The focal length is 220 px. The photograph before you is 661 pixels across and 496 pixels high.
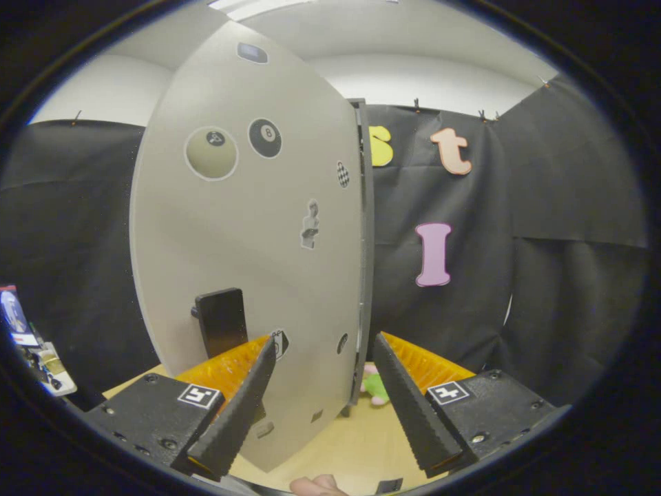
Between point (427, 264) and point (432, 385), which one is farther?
point (427, 264)

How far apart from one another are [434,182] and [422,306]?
0.649 m

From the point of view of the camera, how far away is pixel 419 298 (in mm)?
939

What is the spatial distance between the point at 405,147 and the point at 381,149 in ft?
0.372

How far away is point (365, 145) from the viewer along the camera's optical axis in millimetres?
394

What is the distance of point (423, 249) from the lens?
92.8 cm

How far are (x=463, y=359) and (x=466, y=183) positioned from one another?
1.009 m

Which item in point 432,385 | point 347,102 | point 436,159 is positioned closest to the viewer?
point 432,385

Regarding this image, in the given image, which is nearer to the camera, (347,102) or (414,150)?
(347,102)

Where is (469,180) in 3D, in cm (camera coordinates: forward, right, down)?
(82.8, 64.5, -35.3)

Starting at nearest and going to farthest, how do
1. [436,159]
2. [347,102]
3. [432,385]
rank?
[432,385]
[347,102]
[436,159]

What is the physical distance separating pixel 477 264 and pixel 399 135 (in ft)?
2.547

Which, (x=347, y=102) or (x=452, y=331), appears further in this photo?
(x=452, y=331)

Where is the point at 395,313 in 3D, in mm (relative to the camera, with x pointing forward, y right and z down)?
(972, 310, 348)

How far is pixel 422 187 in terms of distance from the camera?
90.3cm

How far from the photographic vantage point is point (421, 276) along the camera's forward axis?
936 millimetres

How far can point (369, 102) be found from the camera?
960mm

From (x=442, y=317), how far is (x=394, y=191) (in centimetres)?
70.8

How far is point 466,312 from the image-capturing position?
0.867 meters

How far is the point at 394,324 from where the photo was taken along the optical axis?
38.39 inches

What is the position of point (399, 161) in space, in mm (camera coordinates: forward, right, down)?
(915, 321, -454)

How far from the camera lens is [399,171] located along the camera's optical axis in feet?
3.029

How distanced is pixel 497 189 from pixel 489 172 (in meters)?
0.096
